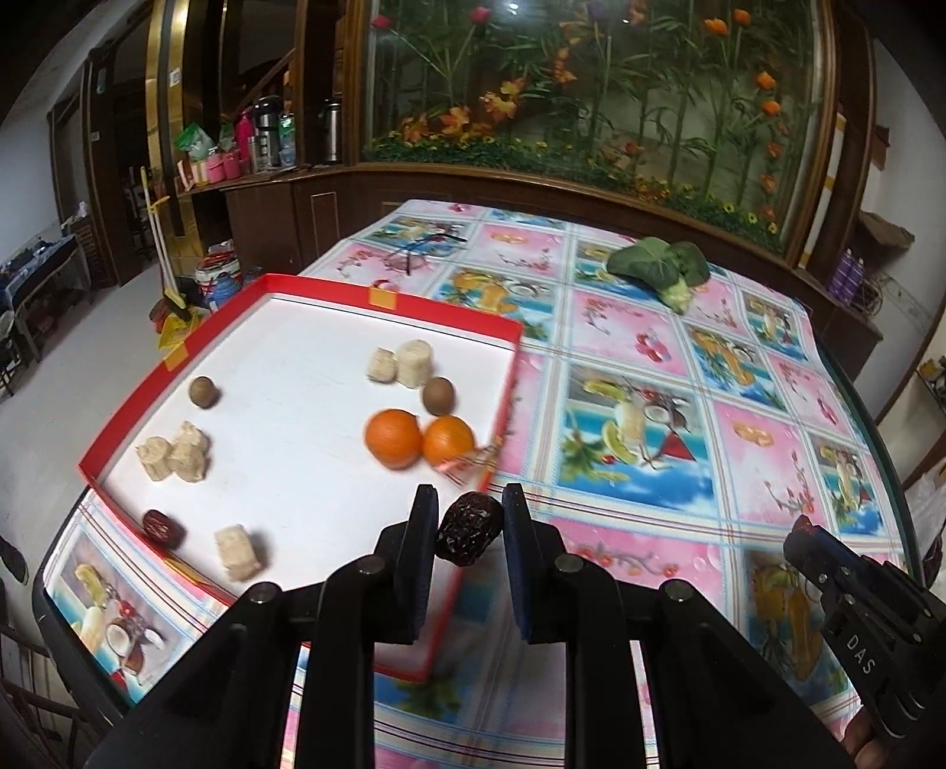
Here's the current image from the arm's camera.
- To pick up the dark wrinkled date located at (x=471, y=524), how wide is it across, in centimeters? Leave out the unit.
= 1.8
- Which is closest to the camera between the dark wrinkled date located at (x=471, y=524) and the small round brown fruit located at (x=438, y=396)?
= dark wrinkled date
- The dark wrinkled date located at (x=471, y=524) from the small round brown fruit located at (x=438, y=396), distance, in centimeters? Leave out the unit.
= 12.7
